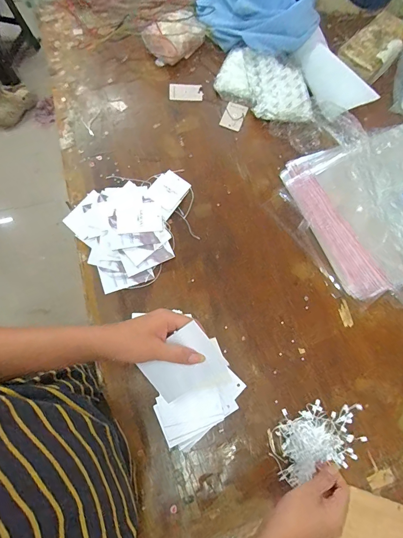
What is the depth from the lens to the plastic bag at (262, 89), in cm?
78.3
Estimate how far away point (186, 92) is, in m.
0.792
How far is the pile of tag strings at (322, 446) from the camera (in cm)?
54.5
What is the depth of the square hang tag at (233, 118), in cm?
78.1
